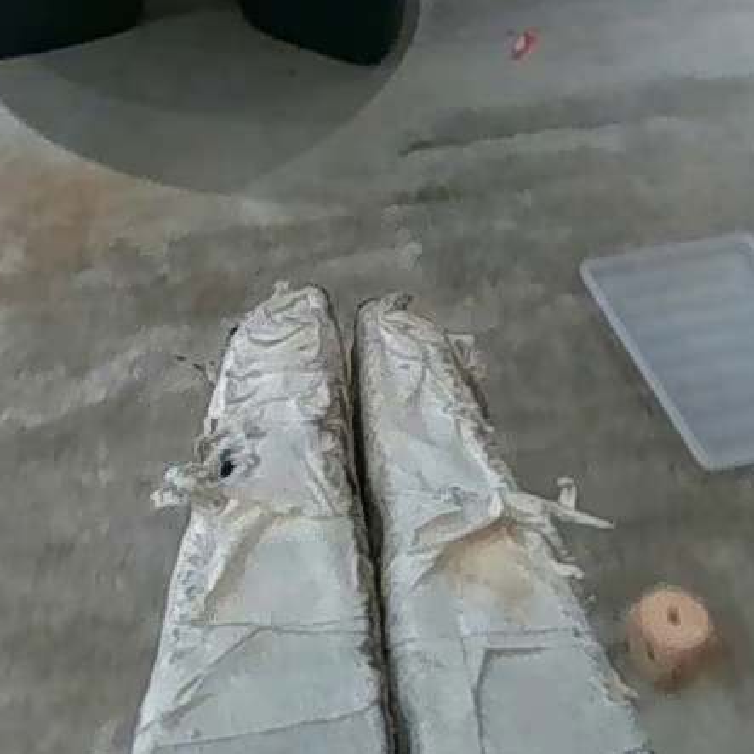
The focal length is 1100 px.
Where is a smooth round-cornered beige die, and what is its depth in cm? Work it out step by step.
Pixel: (668, 635)
Edge pixels: (633, 665), (700, 597)
Size in pixels = √((700 - 633)² + (665 - 597)²) = 95 px
True size ≈ 6.8 cm
Depth = focal length · true size / size in pixels = 1100 · 6.8 / 95 = 78.7 cm
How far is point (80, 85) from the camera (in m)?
1.421
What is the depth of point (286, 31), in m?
1.445
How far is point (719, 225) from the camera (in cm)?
113.1
